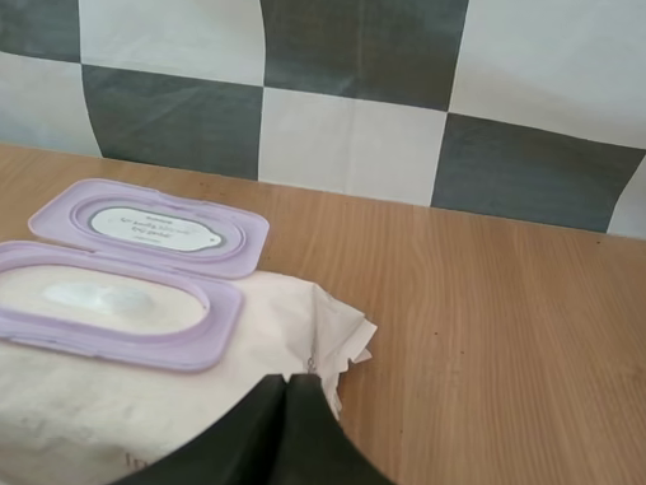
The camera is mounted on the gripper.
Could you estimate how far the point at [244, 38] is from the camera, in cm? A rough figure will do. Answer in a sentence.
Along the camera's viewing axis, the point at [244, 38] is 40 cm out.
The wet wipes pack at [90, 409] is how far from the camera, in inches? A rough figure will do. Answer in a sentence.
Seen from the camera, the wet wipes pack at [90, 409] lies at a depth of 6 in.
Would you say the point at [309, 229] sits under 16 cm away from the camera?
no
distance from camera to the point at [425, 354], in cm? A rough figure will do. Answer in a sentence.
Looking through the camera, the point at [425, 354] is about 29 cm away.
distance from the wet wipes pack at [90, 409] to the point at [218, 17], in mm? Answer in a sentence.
The real-world distance between the wet wipes pack at [90, 409] and the point at [218, 17] is approximately 334 mm.
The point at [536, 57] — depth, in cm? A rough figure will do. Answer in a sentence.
Looking through the camera, the point at [536, 57] is about 35 cm away.
